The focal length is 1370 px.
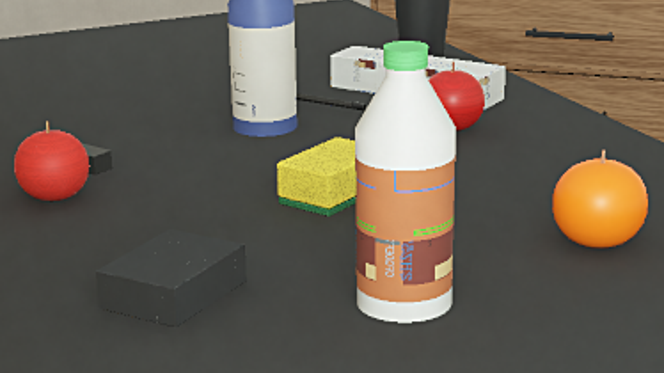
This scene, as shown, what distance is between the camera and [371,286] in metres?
0.958

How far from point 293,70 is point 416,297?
46.5 centimetres

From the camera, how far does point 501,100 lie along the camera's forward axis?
1.463 metres

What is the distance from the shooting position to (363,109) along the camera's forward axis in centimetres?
143.6

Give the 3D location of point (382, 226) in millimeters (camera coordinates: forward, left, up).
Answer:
(936, -35, -27)

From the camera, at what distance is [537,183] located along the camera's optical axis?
121.9cm

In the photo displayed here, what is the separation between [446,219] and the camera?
94.5cm

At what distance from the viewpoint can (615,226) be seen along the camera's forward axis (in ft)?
3.426

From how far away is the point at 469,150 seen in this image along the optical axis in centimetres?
131.1

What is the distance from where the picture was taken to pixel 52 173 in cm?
116.5

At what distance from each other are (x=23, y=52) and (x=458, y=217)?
76.6 centimetres

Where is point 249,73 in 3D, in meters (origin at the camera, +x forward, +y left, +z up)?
(1.343, 0.081, 0.110)

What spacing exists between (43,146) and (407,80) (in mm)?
390

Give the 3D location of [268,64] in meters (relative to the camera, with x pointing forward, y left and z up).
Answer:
(1.339, 0.061, 0.118)

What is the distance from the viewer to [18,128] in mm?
1403
